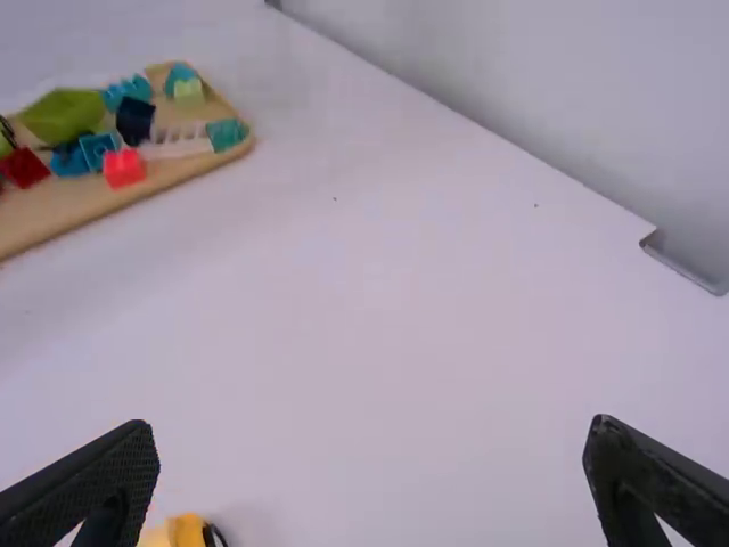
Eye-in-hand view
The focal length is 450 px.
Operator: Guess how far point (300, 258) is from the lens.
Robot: 36.1 centimeters
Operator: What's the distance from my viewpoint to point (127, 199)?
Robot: 42.5 centimeters
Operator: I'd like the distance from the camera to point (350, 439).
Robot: 26.2 centimeters
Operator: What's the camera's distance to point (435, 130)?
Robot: 46.7 centimeters
